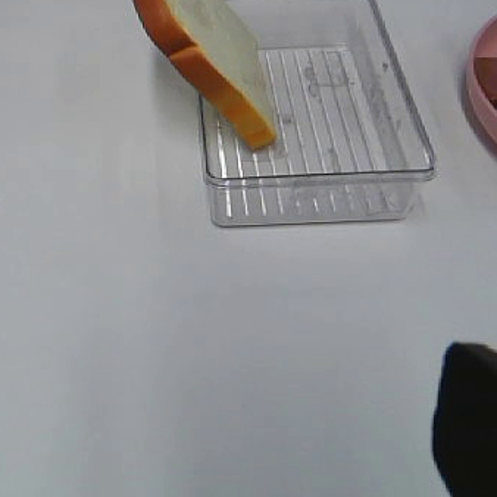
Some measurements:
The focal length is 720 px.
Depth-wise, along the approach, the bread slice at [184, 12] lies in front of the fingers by 35cm.
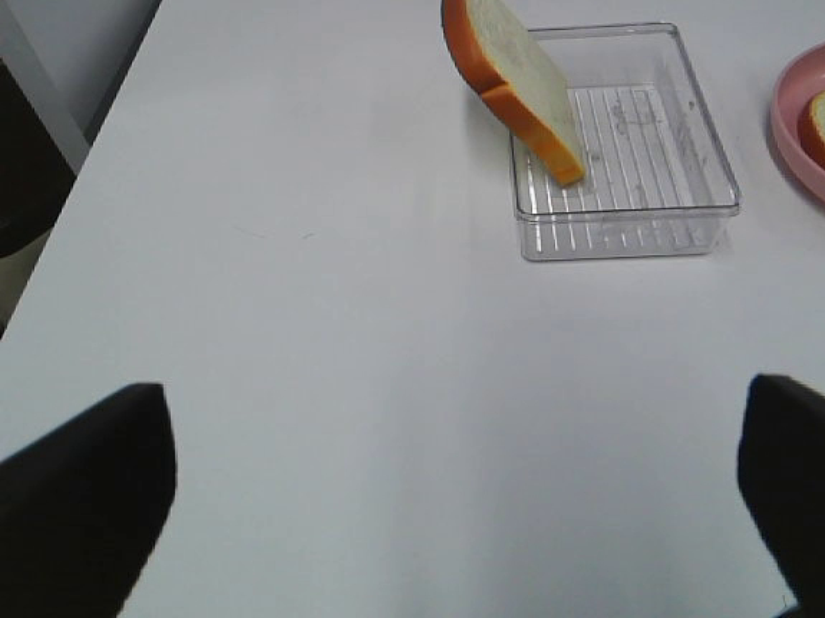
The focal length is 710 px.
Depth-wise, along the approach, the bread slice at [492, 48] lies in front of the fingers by 35cm.
